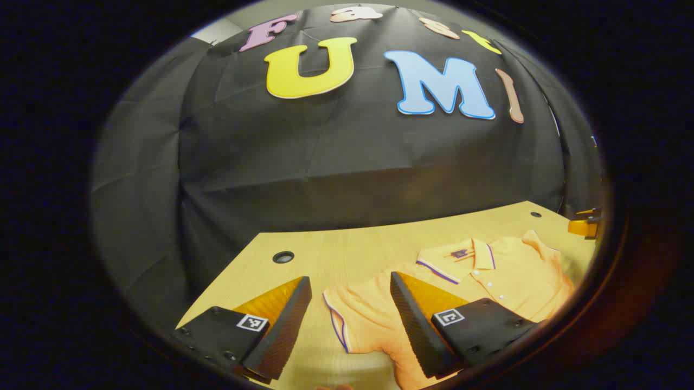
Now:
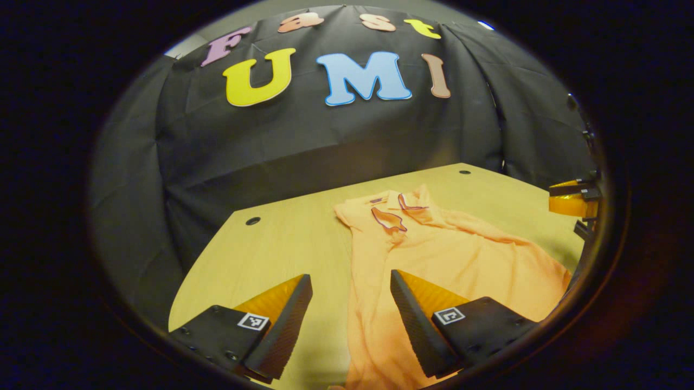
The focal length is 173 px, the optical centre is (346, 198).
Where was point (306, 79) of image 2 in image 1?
[370, 76]
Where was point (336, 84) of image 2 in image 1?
[411, 87]
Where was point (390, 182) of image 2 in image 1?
[465, 223]
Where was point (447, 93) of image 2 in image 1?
[521, 117]
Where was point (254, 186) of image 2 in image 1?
[290, 206]
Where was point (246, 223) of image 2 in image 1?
[275, 257]
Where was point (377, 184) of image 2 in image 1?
[449, 225]
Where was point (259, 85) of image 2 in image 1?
[310, 75]
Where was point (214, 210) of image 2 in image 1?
[236, 225]
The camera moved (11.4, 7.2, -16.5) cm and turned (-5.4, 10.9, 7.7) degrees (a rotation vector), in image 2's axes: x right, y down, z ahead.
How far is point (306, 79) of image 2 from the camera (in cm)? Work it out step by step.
Match in image 1: (370, 76)
Lens distortion: too large to triangulate
Depth by eye ~ 55.5 cm
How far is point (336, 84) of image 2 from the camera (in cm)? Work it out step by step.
Match in image 1: (411, 87)
Lens distortion: too large to triangulate
Depth by eye ~ 57.4 cm
